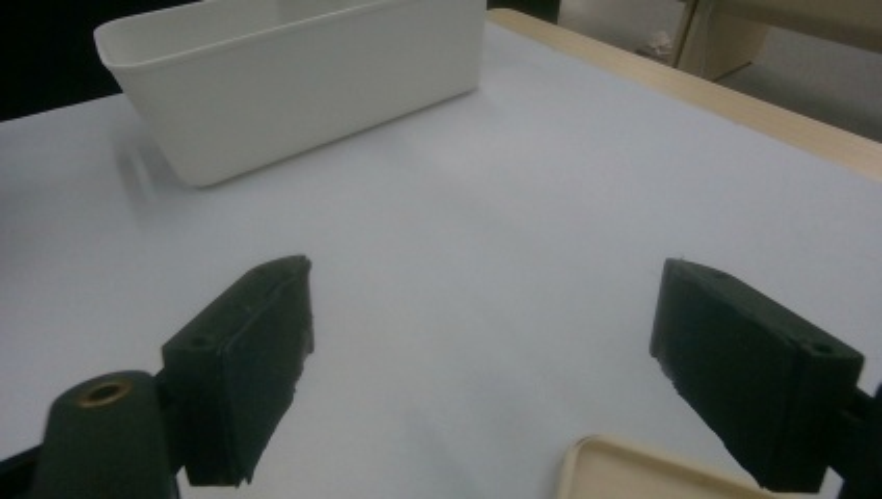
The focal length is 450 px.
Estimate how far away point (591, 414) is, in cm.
19.7
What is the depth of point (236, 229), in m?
0.291
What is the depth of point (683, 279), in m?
0.088
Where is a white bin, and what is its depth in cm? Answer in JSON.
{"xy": [254, 77], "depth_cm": 29.2}
